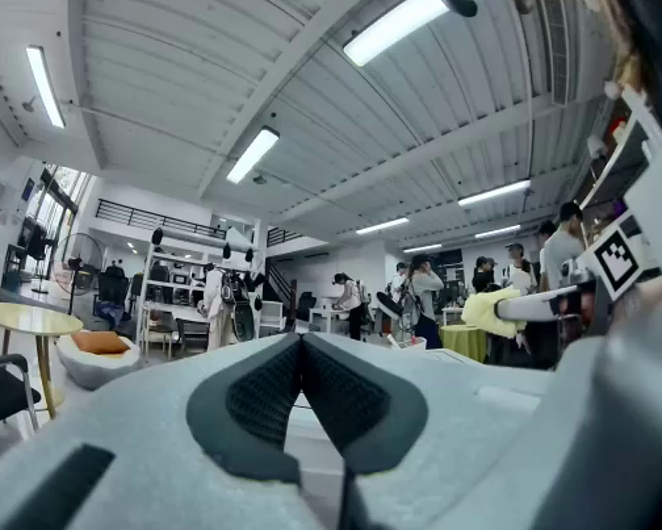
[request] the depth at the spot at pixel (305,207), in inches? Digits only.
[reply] 155.3
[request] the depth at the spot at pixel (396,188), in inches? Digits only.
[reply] 134.6
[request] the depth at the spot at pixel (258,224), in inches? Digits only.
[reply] 160.9
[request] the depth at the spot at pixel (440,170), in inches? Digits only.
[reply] 112.4
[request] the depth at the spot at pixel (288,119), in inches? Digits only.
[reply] 71.7
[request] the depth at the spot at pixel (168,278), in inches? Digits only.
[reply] 98.6
